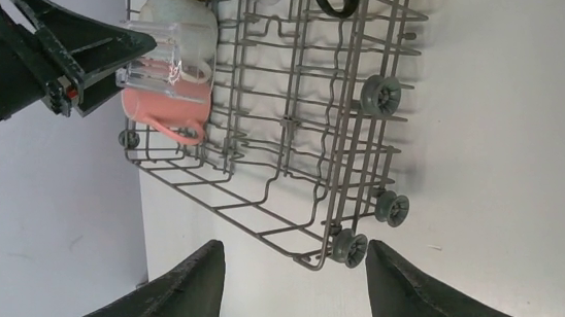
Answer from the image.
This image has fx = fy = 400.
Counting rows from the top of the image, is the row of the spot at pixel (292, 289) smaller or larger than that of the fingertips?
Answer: The row number is larger for the spot at pixel (292, 289).
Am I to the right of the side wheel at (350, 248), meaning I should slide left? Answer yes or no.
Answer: no
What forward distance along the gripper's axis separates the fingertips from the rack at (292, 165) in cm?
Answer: The rack at (292, 165): 25.4 centimeters.
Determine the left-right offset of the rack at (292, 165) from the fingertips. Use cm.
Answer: Probably 0.7 centimeters to the left.
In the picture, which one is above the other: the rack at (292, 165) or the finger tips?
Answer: The rack at (292, 165) appears above the finger tips in the picture.
